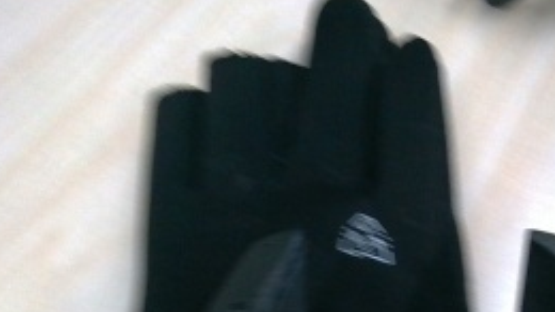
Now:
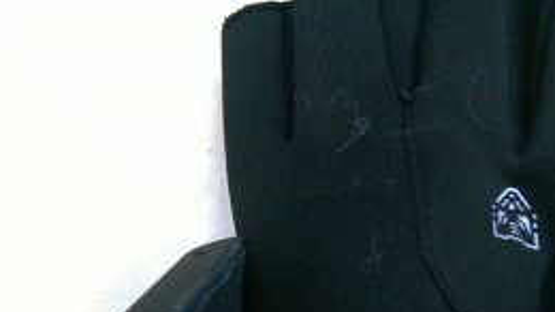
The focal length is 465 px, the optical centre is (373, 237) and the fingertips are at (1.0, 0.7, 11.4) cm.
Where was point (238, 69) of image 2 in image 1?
[165, 138]
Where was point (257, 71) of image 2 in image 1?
[182, 141]
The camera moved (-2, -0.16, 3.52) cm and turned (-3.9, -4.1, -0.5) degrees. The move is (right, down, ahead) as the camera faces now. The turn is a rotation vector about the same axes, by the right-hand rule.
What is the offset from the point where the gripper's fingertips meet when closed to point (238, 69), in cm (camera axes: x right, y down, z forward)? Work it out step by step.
In image 1: (165, 138)
Lens distortion: small
Corrected for the turn = (165, 138) rotated by (3.9, 4.1, 0.5) degrees = (202, 106)
Disparity in y = 106 − 69 = 37 px
Pixels from centre = 106 − 237 = -131 px
Depth = (focal length × move down − pixels from centre × move ahead) ÷ disparity = (465 × (-0.16) − (-131) × 3.52) ÷ 37 = (-74.4 − (-461.12)) ÷ 37 = 386.72 ÷ 37 = 10.5 cm
Right of the camera = (x − centre x) × depth ÷ focal length = (238 − 373) × 10.5 ÷ 465 = -3.0 cm
Down from the camera = (y − centre y) × depth ÷ focal length = (69 − 237) × 10.5 ÷ 465 = -3.8 cm
From the fingertips = (right, down, depth) − fingertips = (-3.0, -3.8, 10.5) − (1.0, 0.7, 11.4) = (-4.0, -4.5, -0.9) cm
Between the fingers? no
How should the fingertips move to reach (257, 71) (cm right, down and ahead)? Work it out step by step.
In image 1: (182, 141)
Lens distortion: small
Corrected for the turn = (182, 141) rotated by (3.9, 4.1, 0.5) degrees = (218, 109)
Disparity in x = 218 − 257 = -39 px
Pixels from centre = 218 − 373 = -155 px
Depth = (focal length × move right − pixels from centre × move ahead) ÷ disparity = (465 × (-2) − (-155) × 3.52) ÷ (-39) = (-930 − (-545.6)) ÷ (-39) = -384.4 ÷ (-39) = 9.9 cm
Right of the camera = (x − centre x) × depth ÷ focal length = (257 − 373) × 9.9 ÷ 465 = -2.5 cm
Down from the camera = (y − centre y) × depth ÷ focal length = (71 − 237) × 9.9 ÷ 465 = -3.5 cm
From the fingertips = (right, down, depth) − fingertips = (-2.5, -3.5, 9.9) − (1.0, 0.7, 11.4) = (-3.5, -4.2, -1.5) cm
Between the fingers? no
